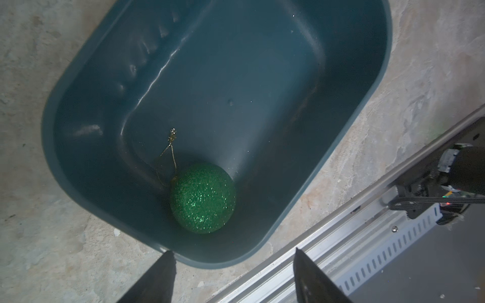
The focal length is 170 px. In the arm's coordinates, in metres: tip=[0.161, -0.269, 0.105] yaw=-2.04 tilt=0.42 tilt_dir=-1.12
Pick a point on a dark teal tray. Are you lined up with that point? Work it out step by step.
Dark teal tray: pixel (261, 76)
Where the gripper would land: (219, 211)
Gap right in the picture ~ 0.054 m
Gap up in the picture ~ 0.119 m
Picture right, in the arm's axes = (cos(yaw), sin(yaw)) = (cos(-2.04), sin(-2.04)) = (-0.452, -0.892)
Picture up, in the arm's axes = (-sin(yaw), cos(yaw)) = (0.892, -0.452)
Move = gap right * picture right + gap up * picture up = 0.054 * (-0.452, -0.892) + 0.119 * (0.892, -0.452) = (0.082, -0.102) m
New position = tip + move = (0.161, -0.269) + (0.082, -0.102) = (0.243, -0.371) m
Length of the move = sqrt(0.082**2 + (-0.102)**2) = 0.131 m
Lined up (within 0.02 m)? 0.131 >= 0.02, so no
